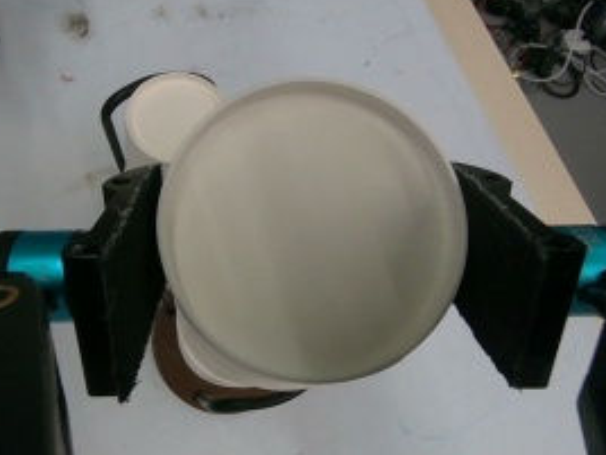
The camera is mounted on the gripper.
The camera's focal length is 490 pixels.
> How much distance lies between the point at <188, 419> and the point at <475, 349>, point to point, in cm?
23.3
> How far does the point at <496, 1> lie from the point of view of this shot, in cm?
144.9
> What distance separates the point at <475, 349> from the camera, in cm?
40.9
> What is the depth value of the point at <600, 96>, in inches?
56.9
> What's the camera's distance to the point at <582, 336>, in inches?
17.1
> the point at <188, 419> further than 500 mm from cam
No.
